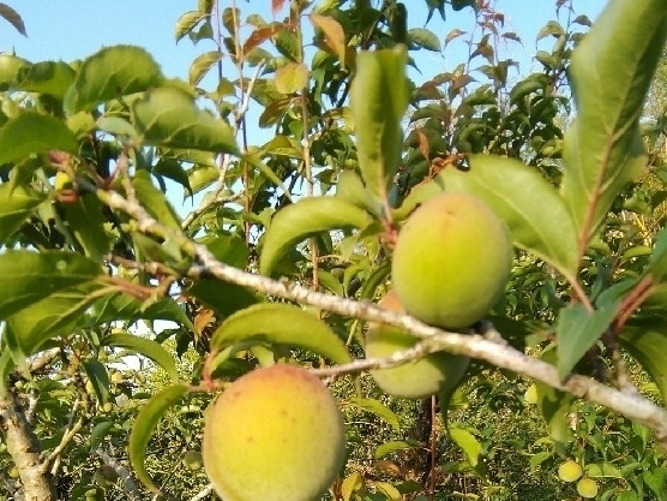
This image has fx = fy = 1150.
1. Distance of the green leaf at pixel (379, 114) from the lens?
328 mm.
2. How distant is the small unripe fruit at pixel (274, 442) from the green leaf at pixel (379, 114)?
99 mm.
